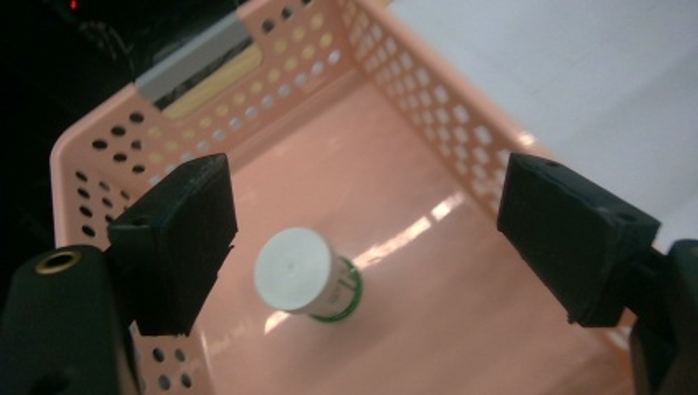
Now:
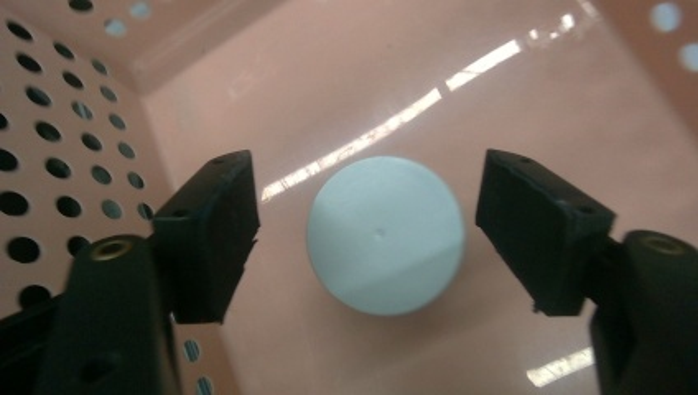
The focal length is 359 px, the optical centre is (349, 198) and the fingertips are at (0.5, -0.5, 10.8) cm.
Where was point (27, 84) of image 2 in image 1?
[81, 204]
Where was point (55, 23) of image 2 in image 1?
[102, 171]
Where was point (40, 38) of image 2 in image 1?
[92, 179]
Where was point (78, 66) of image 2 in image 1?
[112, 194]
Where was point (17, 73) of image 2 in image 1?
[76, 198]
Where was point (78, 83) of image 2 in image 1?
[110, 204]
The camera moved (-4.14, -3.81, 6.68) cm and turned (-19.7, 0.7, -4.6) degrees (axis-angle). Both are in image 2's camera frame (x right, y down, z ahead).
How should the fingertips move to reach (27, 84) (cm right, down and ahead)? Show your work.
In image 1: (81, 204)
Lens distortion: small
With the camera's turn undone = (81, 204) rotated by (19.7, -0.7, 4.6) degrees = (61, 51)
Parallax in x = 61 - 27 = 34 px
Pixels from centre = 61 - 349 = -288 px
Depth = (focal length · move right - pixels from centre · move ahead) / parallax = (359 · (-4.14) - (-288) · 6.68) / 34 = (-1486.26 - (-1923.84)) / 34 = 437.58 / 34 = 12.9 cm
Right of the camera = (x - centre x) · depth / focal length = (27 - 349) · 12.9 / 359 = -11.6 cm
Down from the camera = (y - centre y) · depth / focal length = (84 - 198) · 12.9 / 359 = -4.1 cm
From the fingertips = (right, down, depth) - fingertips = (-11.6, -4.1, 12.9) - (0.5, -0.5, 10.8) = (-12.1, -3.6, 2.1) cm
Between the fingers? no
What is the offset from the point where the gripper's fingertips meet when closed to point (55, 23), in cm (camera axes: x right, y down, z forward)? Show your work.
In image 1: (102, 171)
Lens distortion: small
With the camera's turn undone = (102, 171) rotated by (19.7, -0.7, 4.6) degrees = (78, 14)
Parallax in x = 78 - 55 = 23 px
Pixels from centre = 78 - 349 = -271 px
Depth = (focal length · move right - pixels from centre · move ahead) / parallax = (359 · (-4.14) - (-271) · 6.68) / 23 = (-1486.26 - (-1810.28)) / 23 = 324.02 / 23 = 14.1 cm
Right of the camera = (x - centre x) · depth / focal length = (55 - 349) · 14.1 / 359 = -11.5 cm
Down from the camera = (y - centre y) · depth / focal length = (23 - 198) · 14.1 / 359 = -6.9 cm
From the fingertips = (right, down, depth) - fingertips = (-11.5, -6.9, 14.1) - (0.5, -0.5, 10.8) = (-12.0, -6.4, 3.3) cm
Between the fingers? no
